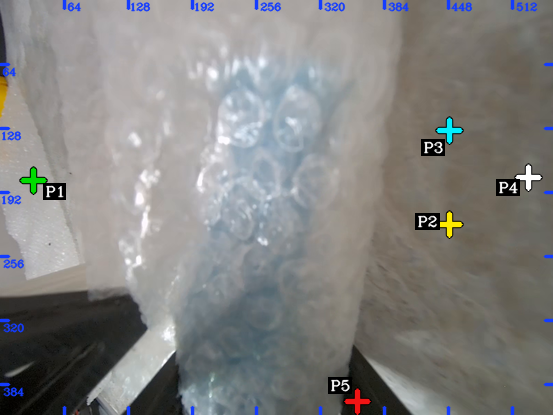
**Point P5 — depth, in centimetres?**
7.0cm

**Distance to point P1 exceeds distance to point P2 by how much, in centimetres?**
24.9cm

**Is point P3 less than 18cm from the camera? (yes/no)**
Yes

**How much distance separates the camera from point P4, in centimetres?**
6.8cm

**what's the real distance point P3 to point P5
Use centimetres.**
8.3cm

